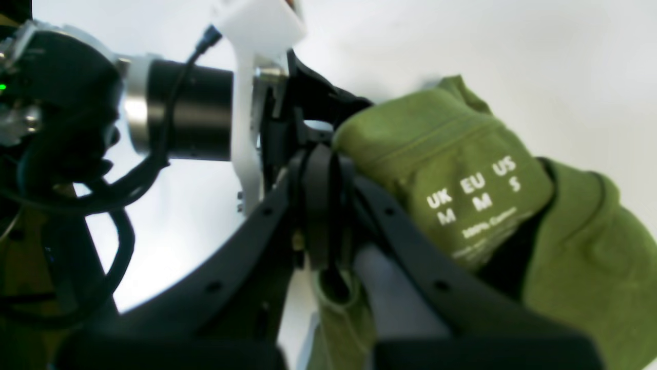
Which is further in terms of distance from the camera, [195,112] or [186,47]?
[186,47]

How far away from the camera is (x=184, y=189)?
277mm

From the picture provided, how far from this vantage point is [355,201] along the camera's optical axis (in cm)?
9.2

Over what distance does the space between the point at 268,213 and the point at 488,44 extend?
236 millimetres

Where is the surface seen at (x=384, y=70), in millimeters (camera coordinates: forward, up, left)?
(247, 101, -49)

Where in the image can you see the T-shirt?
(441, 149)

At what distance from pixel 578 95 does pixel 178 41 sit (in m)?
0.386

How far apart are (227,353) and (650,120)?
28.5 cm

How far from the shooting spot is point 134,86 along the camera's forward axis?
14.3 centimetres

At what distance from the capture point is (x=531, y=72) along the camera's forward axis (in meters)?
0.213

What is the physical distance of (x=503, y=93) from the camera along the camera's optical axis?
0.216 meters

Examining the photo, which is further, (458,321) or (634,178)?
(634,178)

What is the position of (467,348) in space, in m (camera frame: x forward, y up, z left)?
(0.036, -0.021, -0.018)

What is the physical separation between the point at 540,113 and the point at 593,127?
1.35 inches

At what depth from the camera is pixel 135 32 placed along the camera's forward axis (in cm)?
34.1

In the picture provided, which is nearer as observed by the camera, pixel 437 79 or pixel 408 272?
pixel 408 272

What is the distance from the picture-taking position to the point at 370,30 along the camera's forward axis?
0.839ft

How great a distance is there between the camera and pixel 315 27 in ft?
0.893
